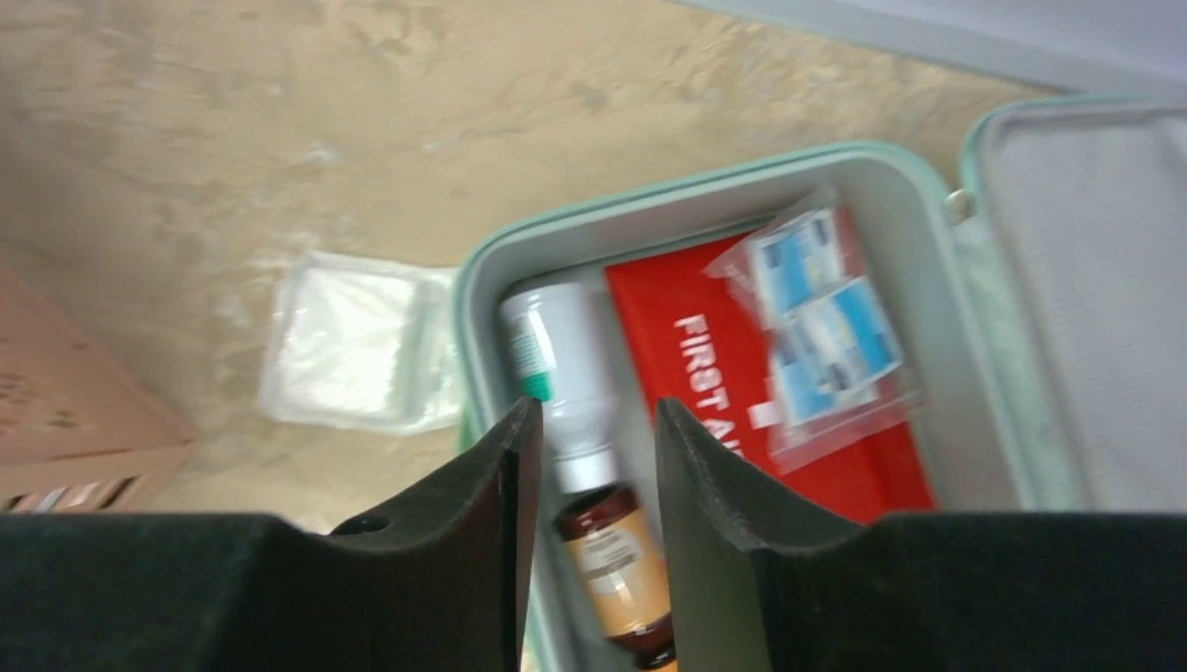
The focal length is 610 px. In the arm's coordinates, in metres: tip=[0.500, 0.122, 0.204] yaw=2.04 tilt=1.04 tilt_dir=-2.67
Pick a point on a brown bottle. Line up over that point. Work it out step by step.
Brown bottle: pixel (599, 524)
Where the gripper would land: (600, 419)
Error right in the picture ≈ 0.000 m
Error up in the picture ≈ -0.048 m
Picture right, in the arm's axes = (cos(yaw), sin(yaw)) = (cos(2.04), sin(2.04)) = (-0.452, 0.892)
Picture up, in the arm's axes = (-sin(yaw), cos(yaw)) = (-0.892, -0.452)
Move = error right × picture right + error up × picture up = 0.000 × (-0.452, 0.892) + (-0.048) × (-0.892, -0.452) = (0.043, 0.022) m
New position = tip + move = (0.500, 0.122) + (0.043, 0.022) = (0.543, 0.144) m
Length of the move = √(0.043² + 0.022²) = 0.048 m
Already lined up (within 0.02 m)? 0.048 ≥ 0.02, so no
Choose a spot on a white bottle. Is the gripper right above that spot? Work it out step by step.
White bottle: pixel (550, 315)
Where the gripper would land: (600, 419)
Error right in the picture ≈ -0.023 m
Error up in the picture ≈ 0.049 m
Picture right, in the arm's axes = (cos(yaw), sin(yaw)) = (cos(2.04), sin(2.04)) = (-0.452, 0.892)
Picture up, in the arm's axes = (-sin(yaw), cos(yaw)) = (-0.892, -0.452)
Move = error right × picture right + error up × picture up = -0.023 × (-0.452, 0.892) + 0.049 × (-0.892, -0.452) = (-0.033, -0.043) m
New position = tip + move = (0.500, 0.122) + (-0.033, -0.043) = (0.467, 0.079) m
Length of the move = √((-0.033)² + (-0.043)²) = 0.054 m
Lined up (within 0.02 m)? 0.054 ≥ 0.02, so no
